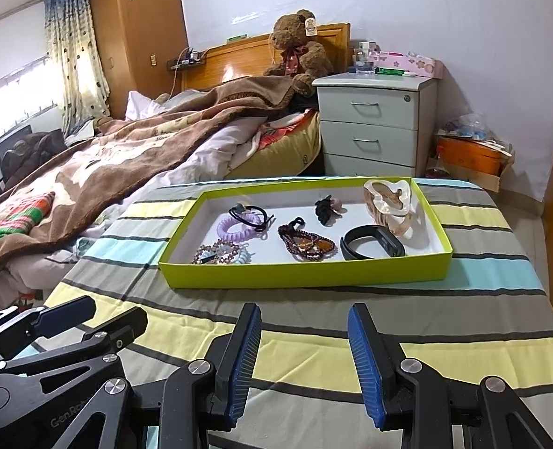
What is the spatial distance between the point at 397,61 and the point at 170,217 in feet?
3.74

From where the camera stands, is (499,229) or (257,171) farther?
(257,171)

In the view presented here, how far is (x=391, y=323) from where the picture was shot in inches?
8.20

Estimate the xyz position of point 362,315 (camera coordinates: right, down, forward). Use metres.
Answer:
(0.033, 0.035, 0.105)

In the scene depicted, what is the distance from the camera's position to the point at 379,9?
105.7 centimetres

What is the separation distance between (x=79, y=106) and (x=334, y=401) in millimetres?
2989

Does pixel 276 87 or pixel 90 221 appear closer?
pixel 90 221

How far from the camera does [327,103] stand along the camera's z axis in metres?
1.02

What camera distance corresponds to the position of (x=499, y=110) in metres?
0.94

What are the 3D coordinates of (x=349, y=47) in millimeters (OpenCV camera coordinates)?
(340, -891, 1208)

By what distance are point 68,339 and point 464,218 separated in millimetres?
486

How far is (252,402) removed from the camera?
0.17m

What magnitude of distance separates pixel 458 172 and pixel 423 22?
0.74 metres

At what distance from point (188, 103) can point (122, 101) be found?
1246mm

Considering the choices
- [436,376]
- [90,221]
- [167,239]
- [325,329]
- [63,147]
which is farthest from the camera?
[63,147]

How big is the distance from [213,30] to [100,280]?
213.6cm

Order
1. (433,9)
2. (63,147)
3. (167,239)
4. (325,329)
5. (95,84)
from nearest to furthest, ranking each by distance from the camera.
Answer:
1. (325,329)
2. (167,239)
3. (433,9)
4. (63,147)
5. (95,84)

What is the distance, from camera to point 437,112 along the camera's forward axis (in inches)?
44.36

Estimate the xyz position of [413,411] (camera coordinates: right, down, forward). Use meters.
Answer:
(0.035, 0.049, 0.057)

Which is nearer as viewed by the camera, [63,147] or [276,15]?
[276,15]

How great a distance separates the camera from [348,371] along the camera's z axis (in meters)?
0.18

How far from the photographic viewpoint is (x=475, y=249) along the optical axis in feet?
0.84

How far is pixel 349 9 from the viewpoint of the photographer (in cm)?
115.1
